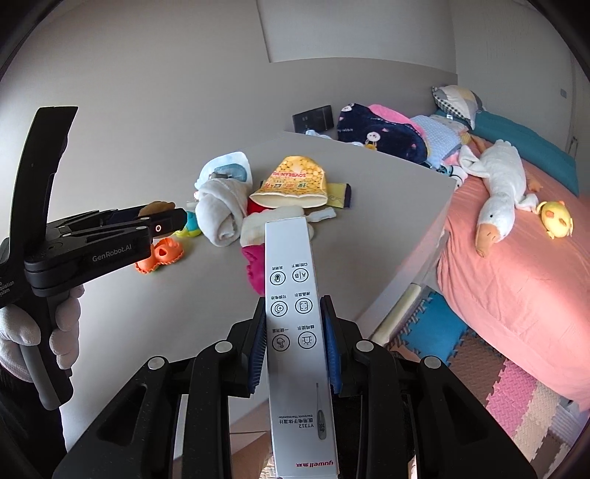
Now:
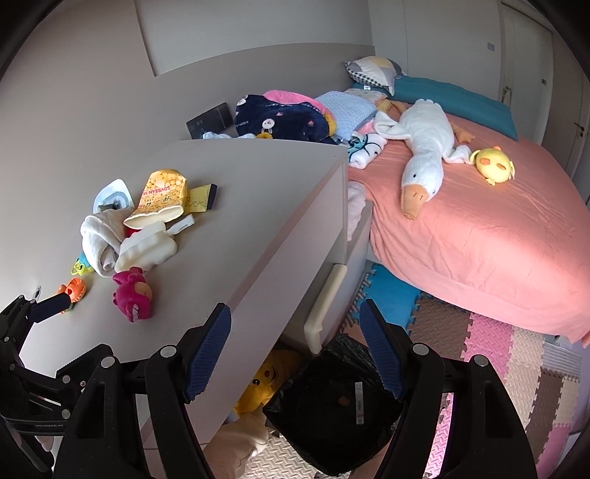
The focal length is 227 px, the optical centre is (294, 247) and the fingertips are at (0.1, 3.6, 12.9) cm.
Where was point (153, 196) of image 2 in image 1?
[284, 179]
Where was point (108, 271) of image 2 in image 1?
[221, 241]
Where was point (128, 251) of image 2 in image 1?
[262, 226]
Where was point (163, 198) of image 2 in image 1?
[298, 184]
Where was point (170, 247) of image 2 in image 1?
[310, 233]
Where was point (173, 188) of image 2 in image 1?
[309, 177]
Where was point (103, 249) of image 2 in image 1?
[224, 217]
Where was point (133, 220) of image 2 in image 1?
[265, 196]
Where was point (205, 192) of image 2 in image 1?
[341, 190]
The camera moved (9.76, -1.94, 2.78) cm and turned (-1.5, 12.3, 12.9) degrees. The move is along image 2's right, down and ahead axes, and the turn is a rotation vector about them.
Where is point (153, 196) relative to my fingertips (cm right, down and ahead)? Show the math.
In image 1: (284, 179)
Lens distortion: too large to triangulate
Depth by eye ≈ 26.7 cm
Right of the camera ≈ -19.8 cm
Down from the camera ≈ -7.2 cm
From the fingertips = (right, down, depth) − fingertips = (-19.8, -7.2, 26.7) − (0.1, 3.6, 12.9) = (-19.9, -10.8, 13.8) cm
Would the fingertips close on that exact spot? no
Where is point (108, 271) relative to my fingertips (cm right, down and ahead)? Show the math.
In image 1: (221, 241)
Lens distortion: too large to triangulate
Depth by eye ≈ 22.2 cm
Right of the camera ≈ -24.5 cm
Down from the camera ≈ 3.1 cm
From the fingertips = (right, down, depth) − fingertips = (-24.5, 3.1, 22.2) − (0.1, 3.6, 12.9) = (-24.6, -0.5, 9.3) cm
Would the fingertips close on that exact spot? no
